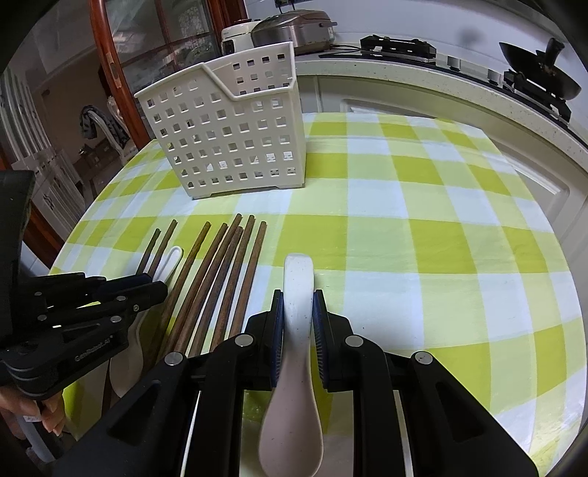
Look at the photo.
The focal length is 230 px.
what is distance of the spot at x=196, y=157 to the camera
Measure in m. 0.208 meters
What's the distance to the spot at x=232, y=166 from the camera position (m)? 0.216 meters
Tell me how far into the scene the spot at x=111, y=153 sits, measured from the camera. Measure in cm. 300.1 centimeters
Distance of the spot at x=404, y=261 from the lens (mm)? 163 millimeters
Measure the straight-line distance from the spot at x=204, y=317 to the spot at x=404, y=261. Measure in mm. 159 millimeters
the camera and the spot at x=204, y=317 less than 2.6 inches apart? nope
